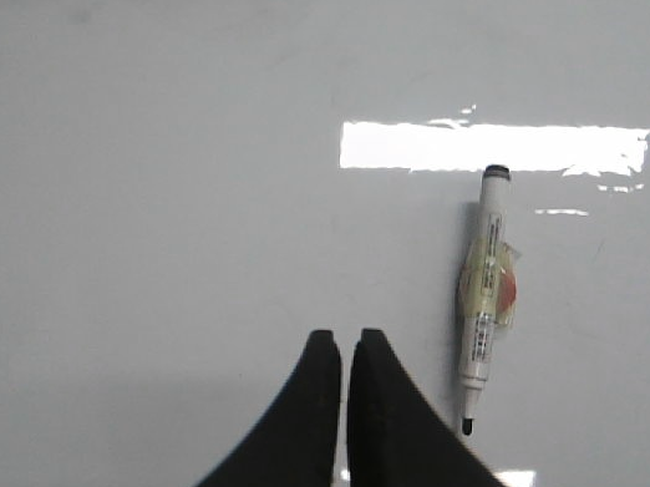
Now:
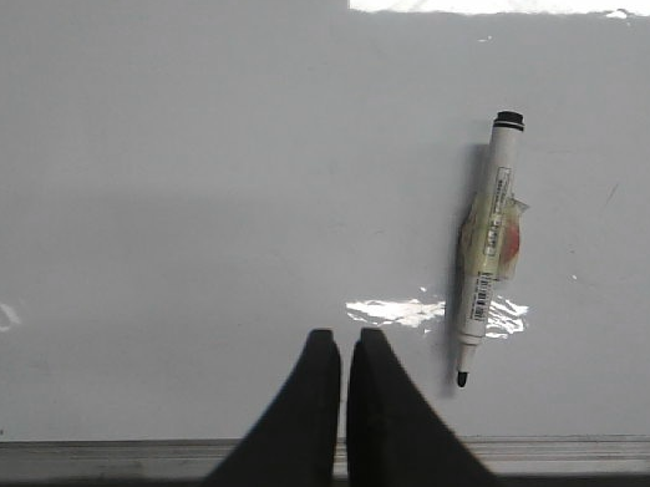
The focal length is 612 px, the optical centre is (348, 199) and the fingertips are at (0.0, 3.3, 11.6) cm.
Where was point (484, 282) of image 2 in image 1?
[483, 323]
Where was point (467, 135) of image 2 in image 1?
[459, 194]
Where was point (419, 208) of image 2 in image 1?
[417, 260]
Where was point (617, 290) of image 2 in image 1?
[613, 341]
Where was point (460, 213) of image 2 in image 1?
[456, 265]
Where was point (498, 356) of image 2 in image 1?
[502, 403]
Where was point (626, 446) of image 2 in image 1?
out of view
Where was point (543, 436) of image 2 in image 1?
out of view
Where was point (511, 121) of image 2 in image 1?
[498, 171]
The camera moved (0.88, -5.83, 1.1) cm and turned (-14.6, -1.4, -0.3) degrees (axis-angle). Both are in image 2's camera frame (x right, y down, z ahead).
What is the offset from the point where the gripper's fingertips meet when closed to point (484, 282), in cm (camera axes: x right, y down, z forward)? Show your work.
In image 1: (483, 323)
Lens distortion: small
Without the rotation = (483, 323) rotated by (14.6, 1.4, 0.3) degrees = (496, 166)
Shift in y = 166 − 282 = -116 px
Pixels from centre = 166 − 199 = -33 px
Depth = (focal length × move down − pixels from centre × move ahead) ÷ shift = (612 × (-5.83) − (-33) × 1.1) ÷ (-116) = (-3567.96 − (-36.3)) ÷ (-116) = -3531.66 ÷ (-116) = 30.4 cm
Right of the camera = (x − centre x) × depth ÷ focal length = (484 − 348) × 30.4 ÷ 612 = 6.8 cm
Down from the camera = (y − centre y) × depth ÷ focal length = (282 − 199) × 30.4 ÷ 612 = 4.1 cm
From the fingertips = (right, down, depth) − fingertips = (6.8, 4.1, 30.4) − (0.0, 3.3, 11.6) = (6.8, 0.8, 18.8) cm
If I closed now, would that point be between the fingertips? no
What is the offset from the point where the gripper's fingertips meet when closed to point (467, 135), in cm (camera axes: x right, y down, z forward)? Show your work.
In image 1: (459, 194)
Lens distortion: small
Without the rotation = (459, 194) rotated by (14.6, 1.4, 0.3) degrees = (479, 34)
Shift in y = 34 − 135 = -101 px
Pixels from centre = 34 − 199 = -165 px
Depth = (focal length × move down − pixels from centre × move ahead) ÷ shift = (612 × (-5.83) − (-165) × 1.1) ÷ (-101) = (-3567.96 − (-181.5)) ÷ (-101) = -3386.46 ÷ (-101) = 33.5 cm
Right of the camera = (x − centre x) × depth ÷ focal length = (467 − 348) × 33.5 ÷ 612 = 6.5 cm
Down from the camera = (y − centre y) × depth ÷ focal length = (135 − 199) × 33.5 ÷ 612 = -3.5 cm
From the fingertips = (right, down, depth) − fingertips = (6.5, -3.5, 33.5) − (0.0, 3.3, 11.6) = (6.5, -6.8, 21.9) cm
If I closed now, would that point be between the fingertips? no
